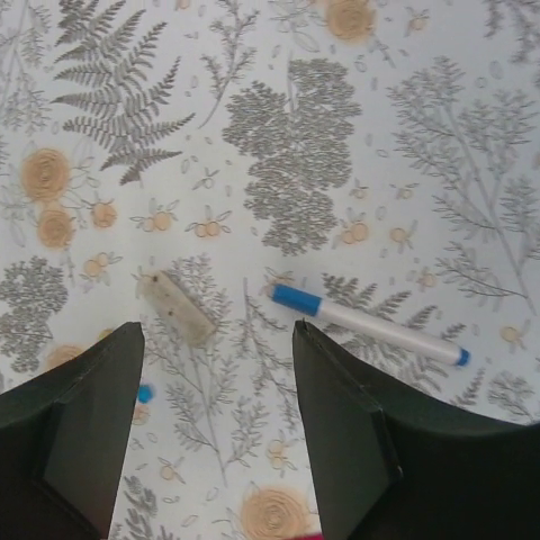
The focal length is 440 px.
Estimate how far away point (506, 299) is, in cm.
26.6
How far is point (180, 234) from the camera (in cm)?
30.5
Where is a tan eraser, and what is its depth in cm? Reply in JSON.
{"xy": [179, 306], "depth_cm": 29.1}
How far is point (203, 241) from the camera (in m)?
0.302
